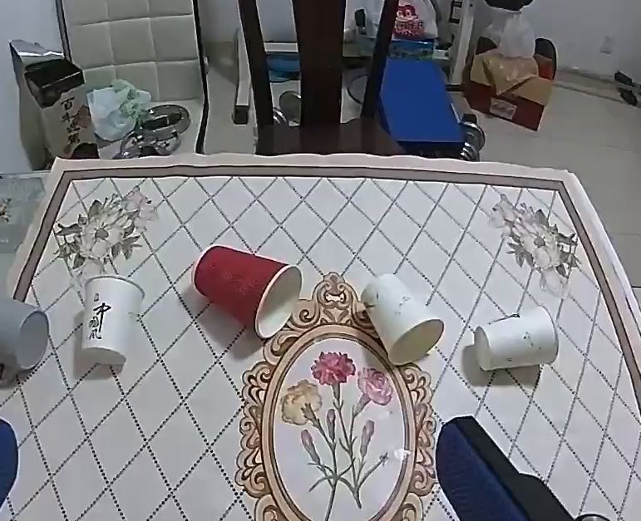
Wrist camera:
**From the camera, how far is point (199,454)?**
50.5 cm

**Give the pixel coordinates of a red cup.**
(244,288)

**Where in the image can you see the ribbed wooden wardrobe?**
Not in the image

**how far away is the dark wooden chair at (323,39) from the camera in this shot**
127.9 cm

